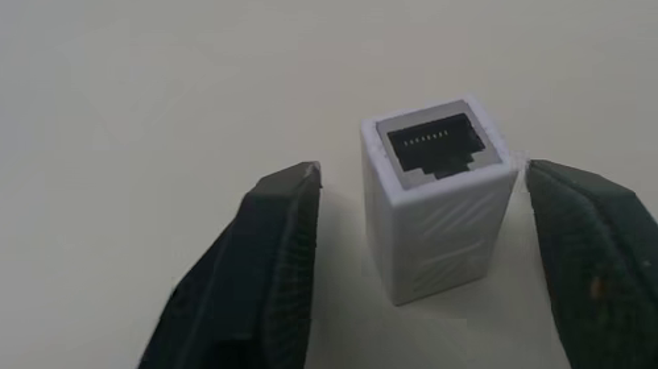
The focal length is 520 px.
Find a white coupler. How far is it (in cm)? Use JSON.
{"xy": [434, 197], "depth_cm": 7.9}
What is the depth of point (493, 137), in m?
0.085
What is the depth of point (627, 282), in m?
0.064
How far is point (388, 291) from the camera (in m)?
0.096
